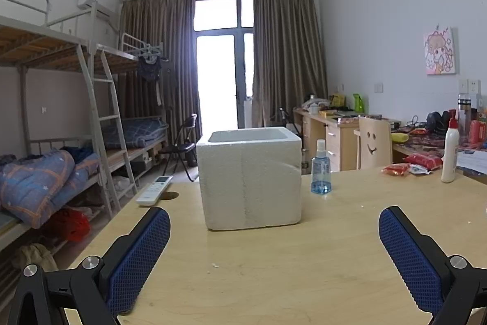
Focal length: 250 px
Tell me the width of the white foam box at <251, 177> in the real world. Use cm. 17.4
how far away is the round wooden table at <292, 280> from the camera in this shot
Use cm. 29.5
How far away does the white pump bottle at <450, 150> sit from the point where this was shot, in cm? 55.3
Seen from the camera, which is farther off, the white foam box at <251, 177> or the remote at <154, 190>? remote
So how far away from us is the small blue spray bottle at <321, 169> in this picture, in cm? 58.7
